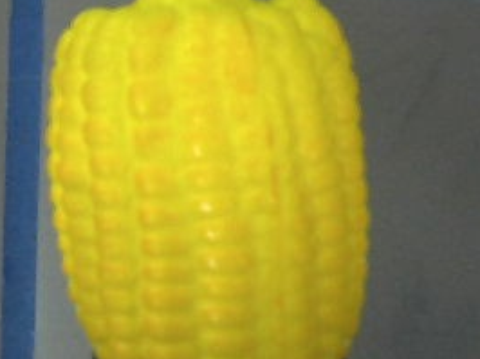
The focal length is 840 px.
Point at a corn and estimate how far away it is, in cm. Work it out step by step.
Position in the image: (208, 168)
Edges: (60, 244), (366, 220)
Size in pixels = sqrt((366 - 60)^2 + (244 - 220)^2) = 307 px
Real size: about 4.7 cm
Distance = focal length * real size / size in pixels = 840 * 4.7 / 307 = 12.9 cm
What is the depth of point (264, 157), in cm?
11.8
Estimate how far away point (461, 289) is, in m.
0.237
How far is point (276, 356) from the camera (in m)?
0.120
